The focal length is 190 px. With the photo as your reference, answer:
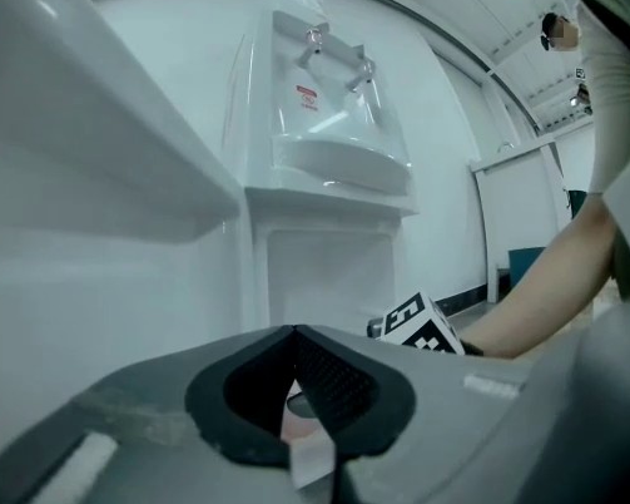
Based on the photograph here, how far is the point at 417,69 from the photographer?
0.903 meters

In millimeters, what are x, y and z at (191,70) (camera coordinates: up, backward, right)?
(720, -448, -478)

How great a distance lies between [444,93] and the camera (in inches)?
37.57

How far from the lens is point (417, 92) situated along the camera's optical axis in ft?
2.841

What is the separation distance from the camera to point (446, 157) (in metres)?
0.881

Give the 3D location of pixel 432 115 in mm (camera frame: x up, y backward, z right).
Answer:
(777, -884, 736)

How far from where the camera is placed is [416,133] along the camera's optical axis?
0.809m

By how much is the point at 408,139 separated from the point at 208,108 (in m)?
0.900

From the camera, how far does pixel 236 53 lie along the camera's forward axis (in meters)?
0.504

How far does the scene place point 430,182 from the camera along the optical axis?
0.814 m

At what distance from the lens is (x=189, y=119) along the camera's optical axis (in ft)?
1.509

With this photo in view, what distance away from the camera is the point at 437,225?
0.827m

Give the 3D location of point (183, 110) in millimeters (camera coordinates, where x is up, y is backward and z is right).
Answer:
(487, -450, -450)
